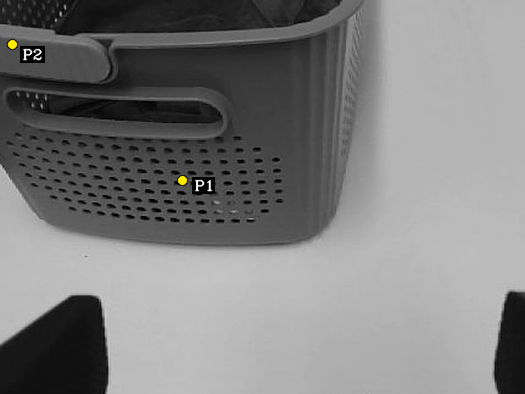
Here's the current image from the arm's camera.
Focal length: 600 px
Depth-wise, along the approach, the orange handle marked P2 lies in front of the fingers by 194 millimeters.
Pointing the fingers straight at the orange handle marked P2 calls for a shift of 135 millimeters left and 29 millimeters up.
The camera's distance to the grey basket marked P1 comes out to 375 millimeters.
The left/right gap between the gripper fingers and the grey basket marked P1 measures 71 millimeters left.
